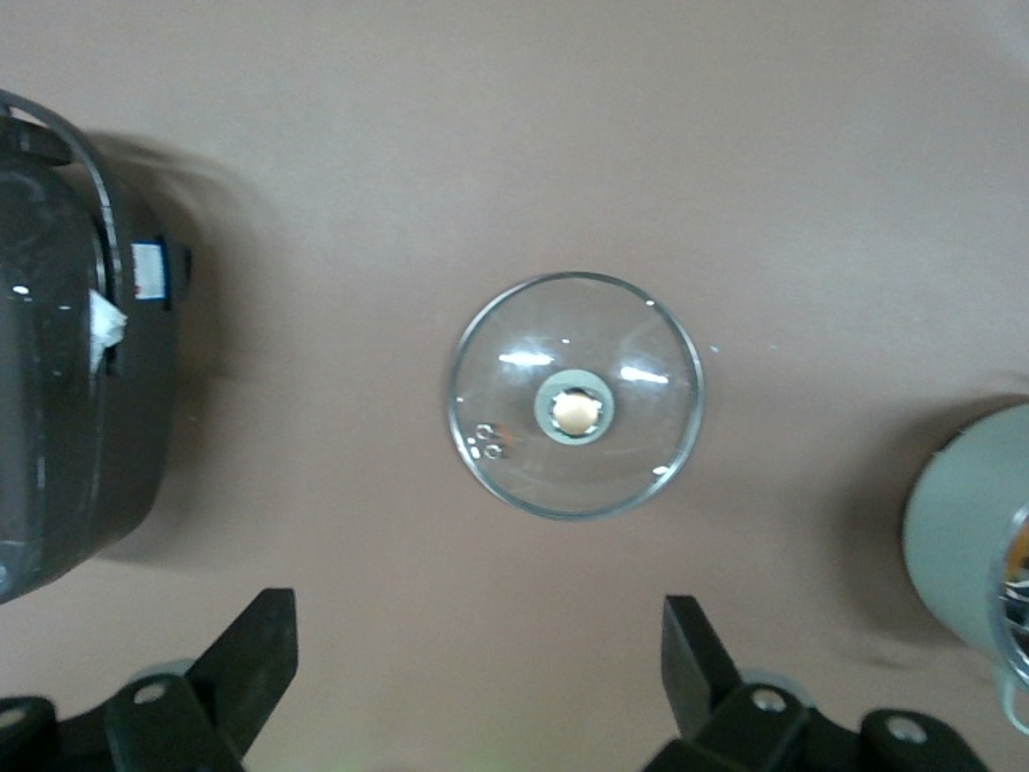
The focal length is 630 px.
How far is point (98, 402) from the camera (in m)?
0.459
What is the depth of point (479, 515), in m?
0.625
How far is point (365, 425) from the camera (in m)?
0.613
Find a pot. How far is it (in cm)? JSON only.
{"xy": [967, 539], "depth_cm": 50.6}
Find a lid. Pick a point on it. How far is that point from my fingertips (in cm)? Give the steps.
Where the fingertips would meet: pixel (480, 628), depth ≈ 16.4 cm
Lid: pixel (499, 370), depth ≈ 59.9 cm
Ahead = object depth - fingertip depth = 59.9 - 16.4 = 43.5 cm
Right of the fingertips ≈ -0.9 cm
Down from the fingertips ≈ -8.3 cm
Distance = √(ahead² + right² + down²) = √(43.5² + (-0.9)² + (-8.3)²) = 44.3 cm
